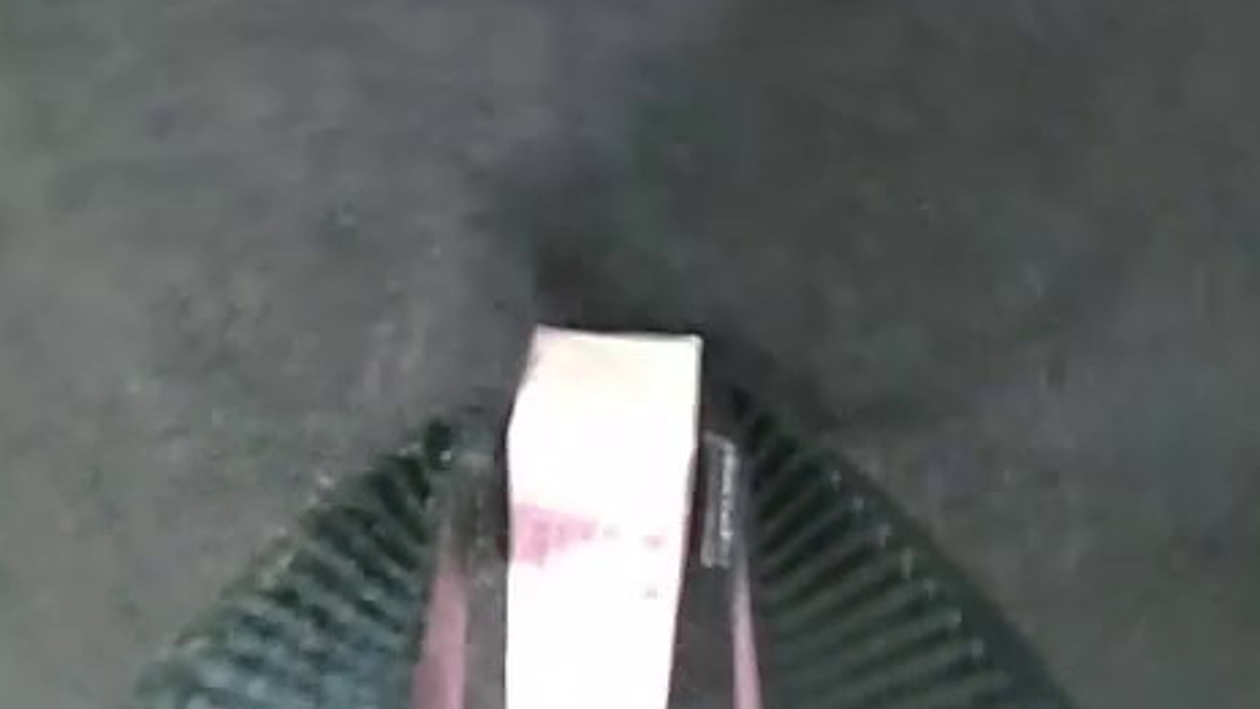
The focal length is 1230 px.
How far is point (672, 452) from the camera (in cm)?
11.3
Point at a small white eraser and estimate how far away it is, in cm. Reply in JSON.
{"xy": [593, 574], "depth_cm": 11.7}
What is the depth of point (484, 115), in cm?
11.3
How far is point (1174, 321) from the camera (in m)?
0.119
